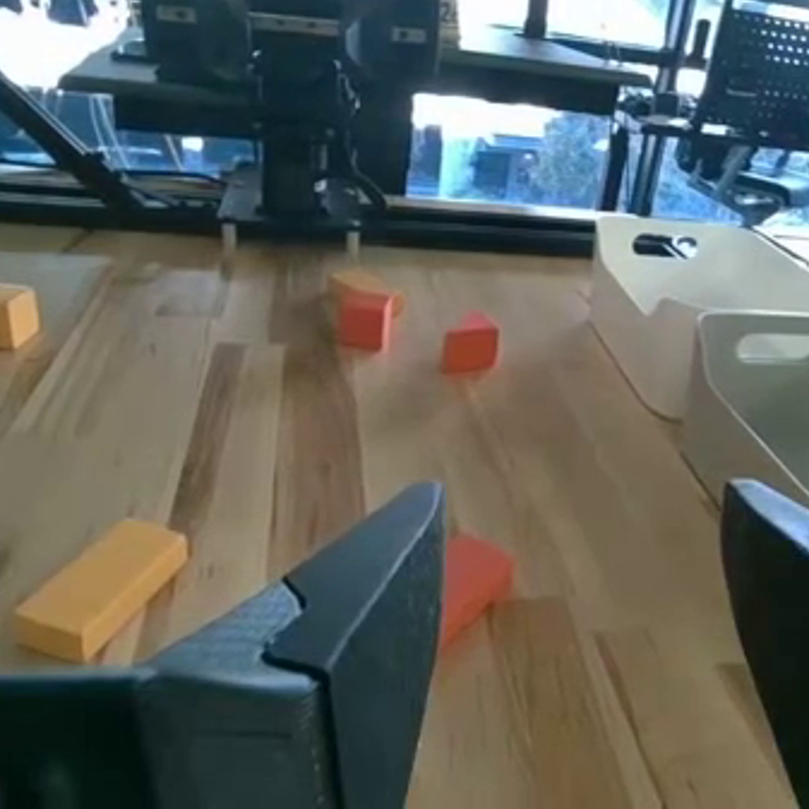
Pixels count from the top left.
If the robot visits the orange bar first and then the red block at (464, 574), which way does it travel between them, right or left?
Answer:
right
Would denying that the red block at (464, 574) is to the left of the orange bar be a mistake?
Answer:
no
